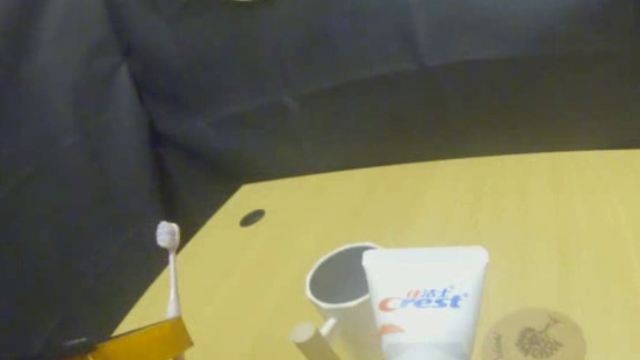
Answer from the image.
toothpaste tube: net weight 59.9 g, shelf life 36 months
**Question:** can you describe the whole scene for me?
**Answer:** a light wooden table stands in front of a dark cloth backdrop. on the near side there's a white mug, a white tube and a round brown coaster with a tree design, with a pale toothbrush and something orange over to the left. a small dark round spot sits near the table's far left corner.

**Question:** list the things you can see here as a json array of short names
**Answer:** ["toothpaste tube", "white mug", "toothbrush", "round coaster", "wooden table", "dark cloth backdrop"]

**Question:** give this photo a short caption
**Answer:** a tube of toothpaste, a mug and a toothbrush at a light wooden table.

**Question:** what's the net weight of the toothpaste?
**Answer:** the toothpaste has a net weight of 59.9 g.

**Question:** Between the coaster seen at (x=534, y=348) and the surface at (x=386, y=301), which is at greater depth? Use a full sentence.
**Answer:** Of the coaster seen at (x=534, y=348) and the surface at (x=386, y=301), the one farther from the camera is the coaster seen at (x=534, y=348).

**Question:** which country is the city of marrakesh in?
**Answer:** morocco

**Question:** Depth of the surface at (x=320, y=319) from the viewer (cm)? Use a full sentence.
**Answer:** The distance from the camera to the surface at (x=320, y=319) is 37.3 centimeters.

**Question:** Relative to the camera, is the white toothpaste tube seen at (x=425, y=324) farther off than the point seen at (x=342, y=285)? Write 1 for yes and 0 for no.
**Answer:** 0

